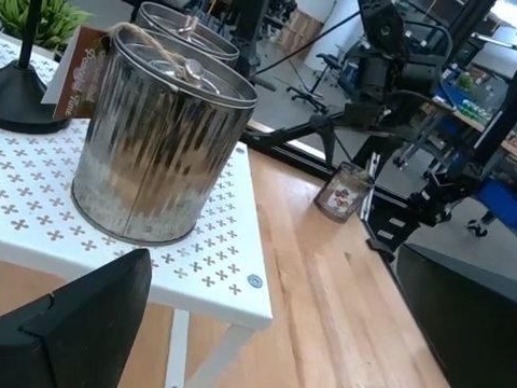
the tag vert. offset from the gripper axis, wrist cam: 4.6 cm up
fingers to the tag forward along the gripper's pointing direction: 8.9 cm
the tag offset from gripper (L/R): 9.6 cm left
